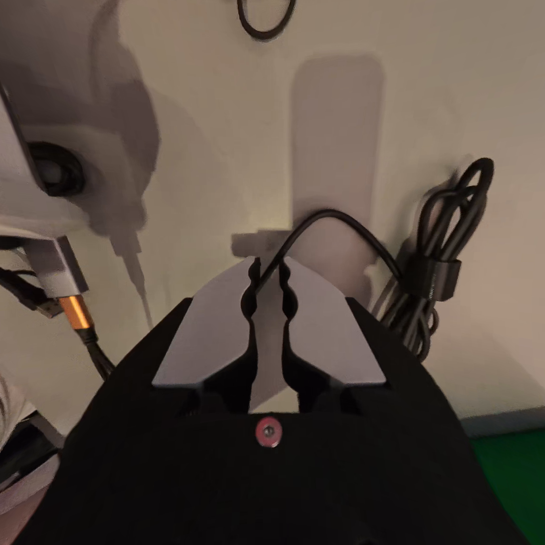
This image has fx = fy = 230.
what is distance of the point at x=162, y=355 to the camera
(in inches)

2.8

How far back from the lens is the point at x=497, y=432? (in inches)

7.2

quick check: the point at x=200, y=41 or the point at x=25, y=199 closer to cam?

point at x=25, y=199

